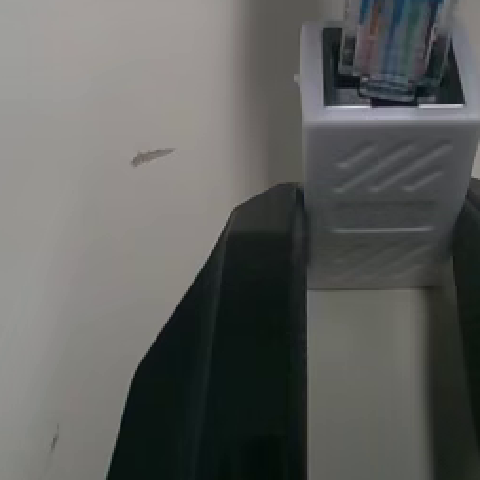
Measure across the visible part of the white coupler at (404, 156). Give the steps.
Physical span ≈ 2.0 cm
Opposite edges: (302, 156), (475, 156)
Apparent span = 475 - 302 = 173 px
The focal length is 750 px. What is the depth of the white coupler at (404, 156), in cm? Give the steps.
Depth = focal length × physical span / apparent span = 750 × 2.0 / 173 = 8.7 cm
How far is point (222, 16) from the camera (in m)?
0.147
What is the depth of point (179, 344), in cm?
6.8
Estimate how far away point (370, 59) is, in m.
0.082
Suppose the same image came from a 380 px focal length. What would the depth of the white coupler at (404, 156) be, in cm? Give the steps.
Depth = focal length × physical span / apparent span = 380 × 2.0 / 173 = 4.4 cm
